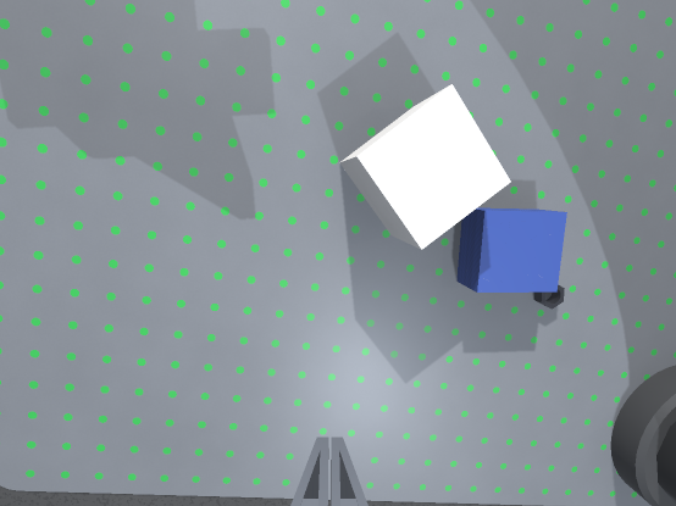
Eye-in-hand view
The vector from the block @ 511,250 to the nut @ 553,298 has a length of 5.3 cm.
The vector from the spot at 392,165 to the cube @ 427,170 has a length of 1.4 cm.
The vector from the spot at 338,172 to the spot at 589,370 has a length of 18.4 cm.
